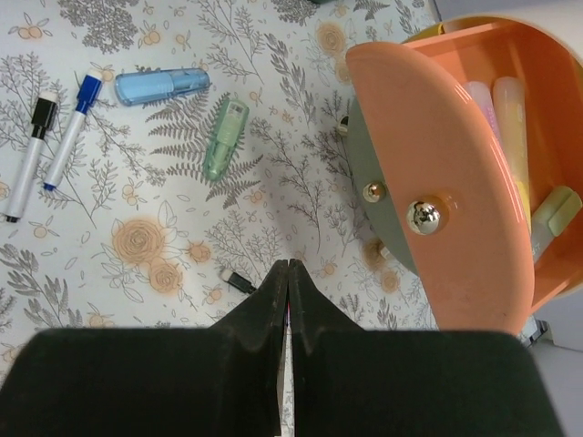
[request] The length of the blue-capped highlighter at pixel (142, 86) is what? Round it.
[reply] ~9 cm
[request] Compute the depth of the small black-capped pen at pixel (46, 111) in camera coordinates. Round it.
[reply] ~29 cm
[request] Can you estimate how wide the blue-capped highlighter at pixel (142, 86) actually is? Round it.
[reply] ~3 cm
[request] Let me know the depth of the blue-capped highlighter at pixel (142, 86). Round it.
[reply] ~32 cm
